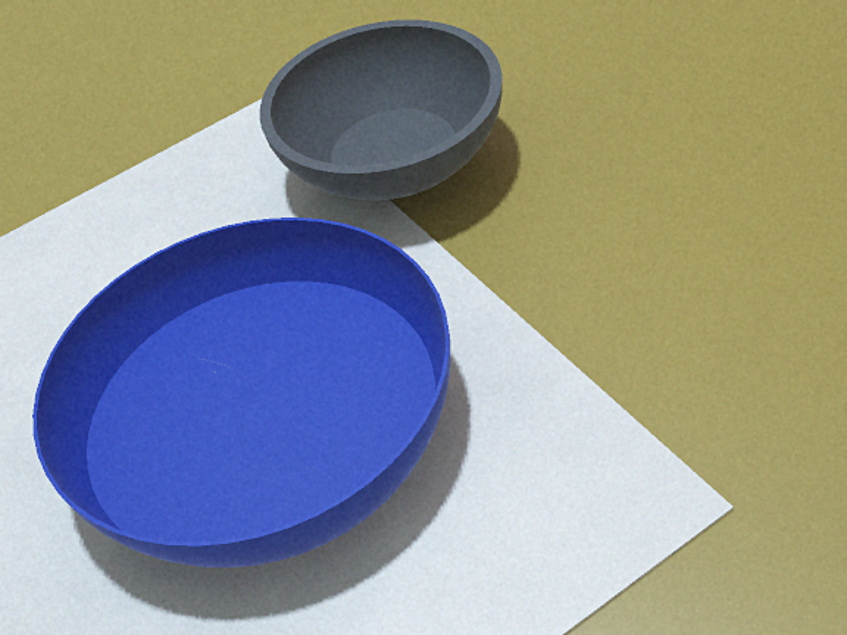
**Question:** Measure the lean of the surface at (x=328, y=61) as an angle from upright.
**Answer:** 14°

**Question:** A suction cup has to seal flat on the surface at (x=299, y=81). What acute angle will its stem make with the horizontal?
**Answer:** 14°

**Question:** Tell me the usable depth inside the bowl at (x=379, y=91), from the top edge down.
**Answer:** 2.6cm

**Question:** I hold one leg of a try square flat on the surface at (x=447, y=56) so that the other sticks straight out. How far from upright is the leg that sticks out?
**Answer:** 68°

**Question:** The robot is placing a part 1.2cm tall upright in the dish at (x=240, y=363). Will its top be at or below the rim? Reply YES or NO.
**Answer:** YES

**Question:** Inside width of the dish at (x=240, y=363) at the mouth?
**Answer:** 12.3cm

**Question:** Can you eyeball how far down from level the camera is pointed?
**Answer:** 46°

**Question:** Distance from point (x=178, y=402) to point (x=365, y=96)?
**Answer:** 15.2cm

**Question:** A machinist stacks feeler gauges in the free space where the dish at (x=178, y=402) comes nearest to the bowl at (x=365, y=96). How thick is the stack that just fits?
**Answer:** 2.0cm

